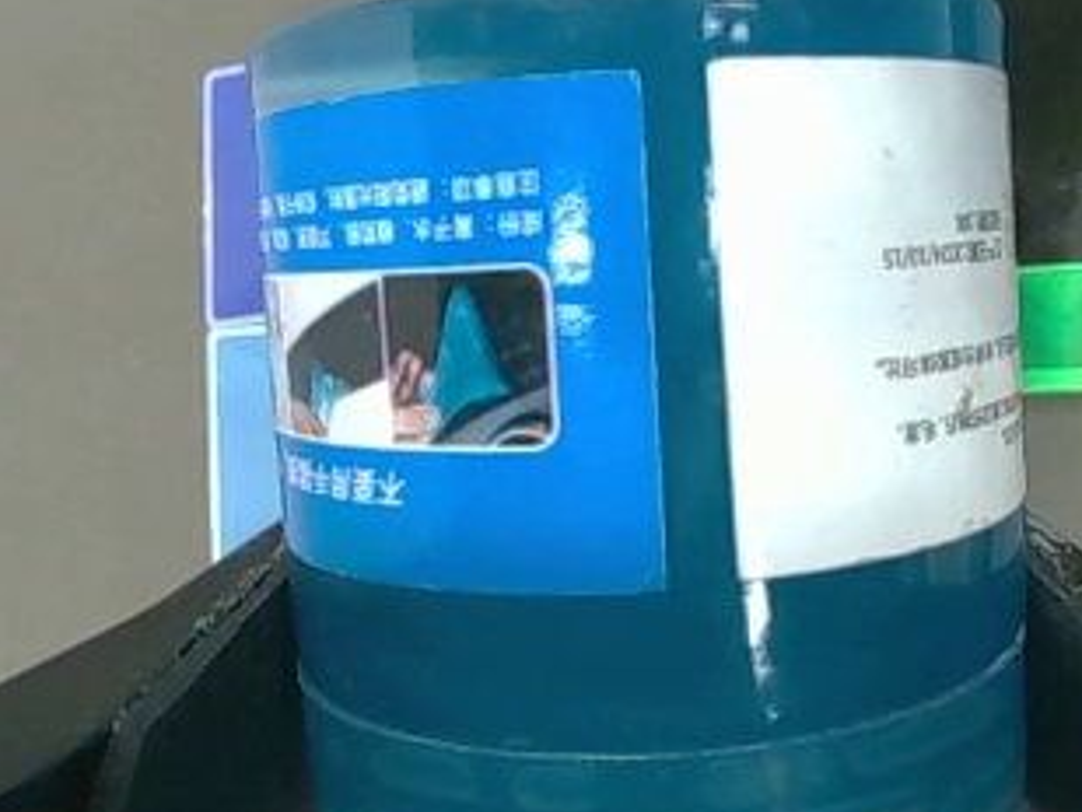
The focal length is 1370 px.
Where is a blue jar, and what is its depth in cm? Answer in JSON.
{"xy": [642, 281], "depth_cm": 9.6}
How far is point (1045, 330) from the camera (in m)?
0.348
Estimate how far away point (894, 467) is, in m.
0.102
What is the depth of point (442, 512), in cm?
10.0
